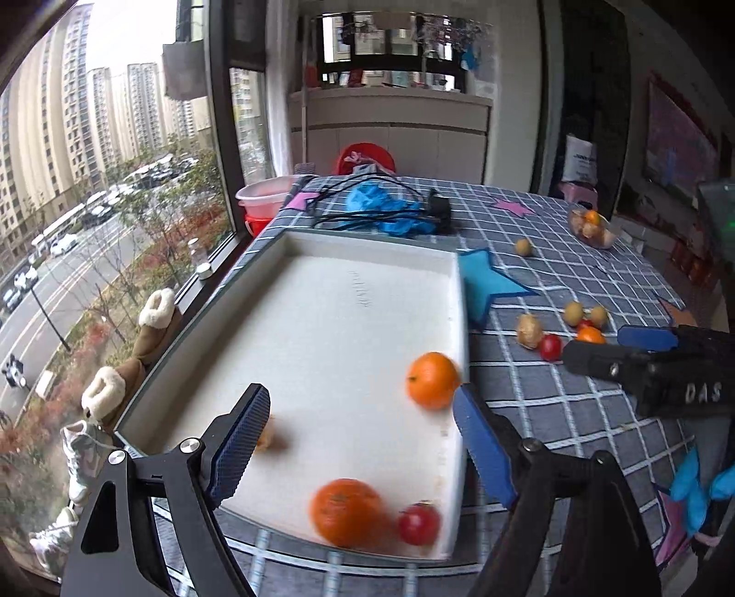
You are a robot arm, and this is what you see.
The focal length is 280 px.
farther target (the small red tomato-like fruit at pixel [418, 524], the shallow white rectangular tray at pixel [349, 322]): shallow white rectangular tray
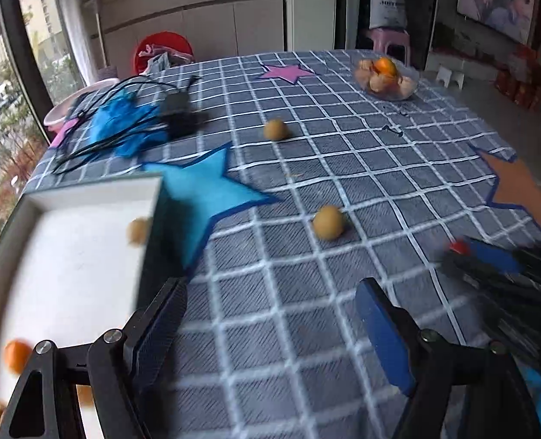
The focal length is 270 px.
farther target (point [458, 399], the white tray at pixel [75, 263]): white tray at pixel [75, 263]
